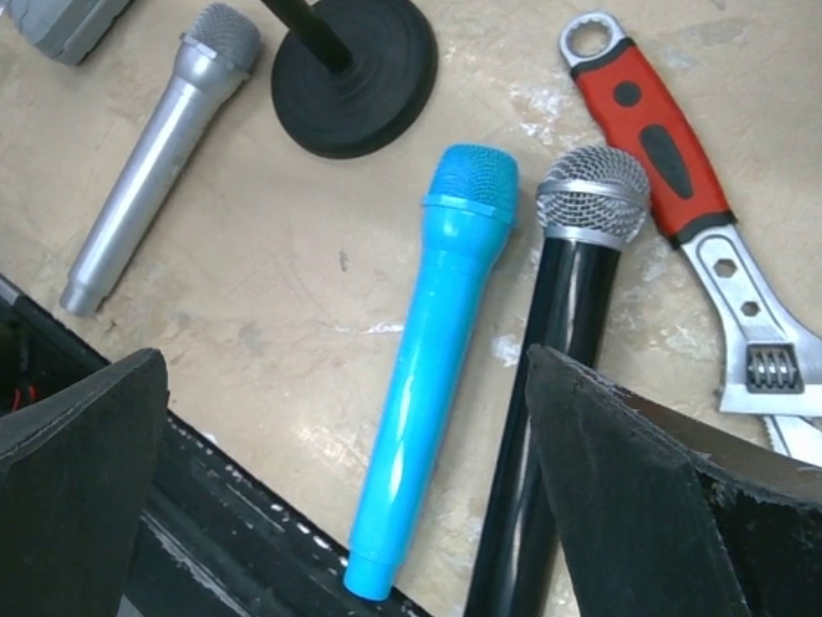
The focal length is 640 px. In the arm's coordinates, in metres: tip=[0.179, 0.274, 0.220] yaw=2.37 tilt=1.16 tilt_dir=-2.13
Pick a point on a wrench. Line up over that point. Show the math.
Wrench: at (797, 380)
Where the gripper would land: (510, 440)
Offset right in the image ≈ 0.119 m
Offset up in the image ≈ 0.021 m
Image right, in the arm's axes = (cos(yaw), sin(yaw)) = (cos(2.37), sin(2.37)) = (-0.717, 0.697)
Image up, in the arm's axes = (-sin(yaw), cos(yaw)) = (-0.697, -0.717)
Move = offset right × image right + offset up × image up = 0.119 × (-0.717, 0.697) + 0.021 × (-0.697, -0.717) = (-0.100, 0.068) m
Target = tip + move = (0.179, 0.274) + (-0.100, 0.068) = (0.079, 0.342) m
Distance to move = √((-0.100)² + 0.068²) = 0.121 m
Lined up to begin with (within 0.02 m)? 0.121 ≥ 0.02, so no
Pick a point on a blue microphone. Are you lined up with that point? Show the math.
Blue microphone: at (472, 196)
Where the gripper would land: (510, 440)
Offset right in the image ≈ -0.003 m
Offset up in the image ≈ 0.112 m
Image right, in the arm's axes = (cos(yaw), sin(yaw)) = (cos(2.37), sin(2.37)) = (-0.717, 0.697)
Image up, in the arm's axes = (-sin(yaw), cos(yaw)) = (-0.697, -0.717)
Move = offset right × image right + offset up × image up = -0.003 × (-0.717, 0.697) + 0.112 × (-0.697, -0.717) = (-0.076, -0.082) m
Target = tip + move = (0.179, 0.274) + (-0.076, -0.082) = (0.103, 0.192) m
Distance to move = √((-0.076)² + (-0.082)²) = 0.112 m
Lined up (within 0.02 m)? 0.112 ≥ 0.02, so no
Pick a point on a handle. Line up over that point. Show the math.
Handle: at (628, 99)
Where the gripper would land: (510, 440)
Offset right in the image ≈ 0.071 m
Offset up in the image ≈ 0.161 m
Image right, in the arm's axes = (cos(yaw), sin(yaw)) = (cos(2.37), sin(2.37)) = (-0.717, 0.697)
Image up, in the arm's axes = (-sin(yaw), cos(yaw)) = (-0.697, -0.717)
Move = offset right × image right + offset up × image up = 0.071 × (-0.717, 0.697) + 0.161 × (-0.697, -0.717) = (-0.163, -0.066) m
Target = tip + move = (0.179, 0.274) + (-0.163, -0.066) = (0.016, 0.208) m
Distance to move = √((-0.163)² + (-0.066)²) = 0.176 m
Lined up to begin with (within 0.02 m)? 0.176 ≥ 0.02, so no
